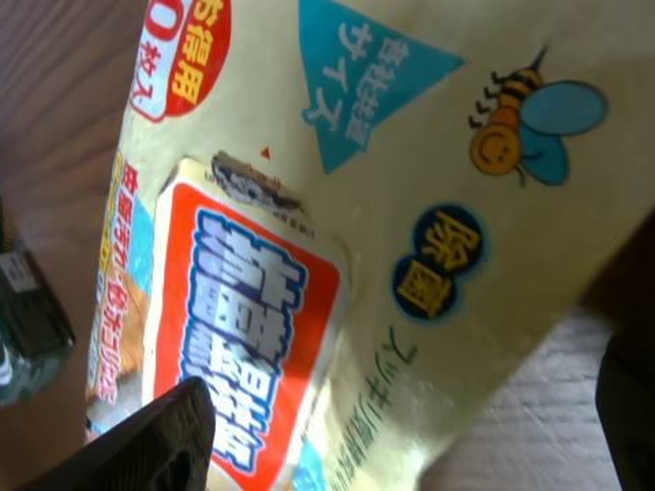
The lateral correction needed for the packet located at (475, 130) is to the right.
Measured along the approach axis, the fingertips are short of the packet located at (475, 130) by 0.022 metres.
On the wrist cam picture, the packet located at (475, 130) is away from where the fingers aim, vertically, by 0.054 metres up.
